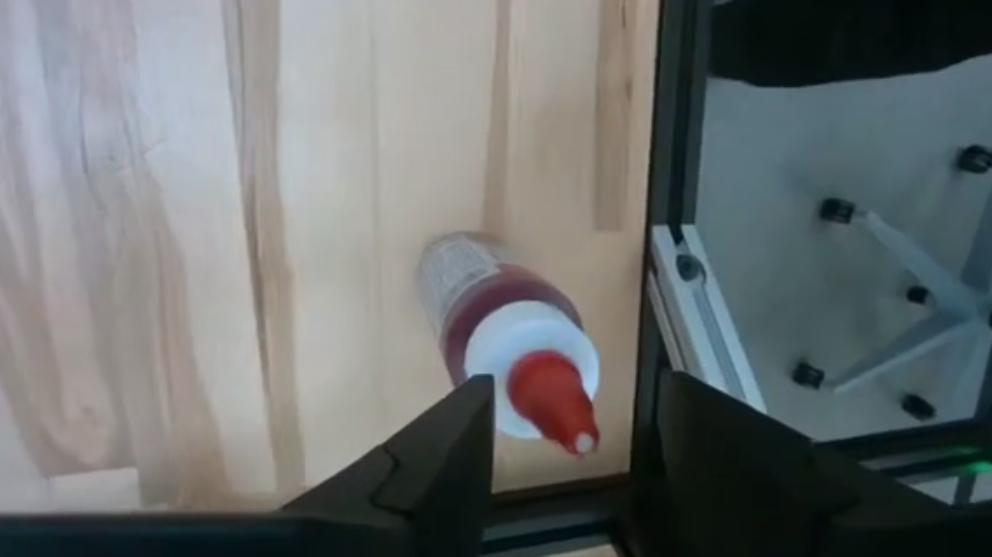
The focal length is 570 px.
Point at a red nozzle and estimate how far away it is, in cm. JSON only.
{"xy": [558, 398], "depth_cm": 11.2}
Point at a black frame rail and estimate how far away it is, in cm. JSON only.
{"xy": [675, 154], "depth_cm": 22.6}
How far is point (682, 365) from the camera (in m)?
0.219
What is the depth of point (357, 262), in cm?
20.3
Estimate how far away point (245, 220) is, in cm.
18.9
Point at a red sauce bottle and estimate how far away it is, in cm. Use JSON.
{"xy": [495, 320], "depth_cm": 13.0}
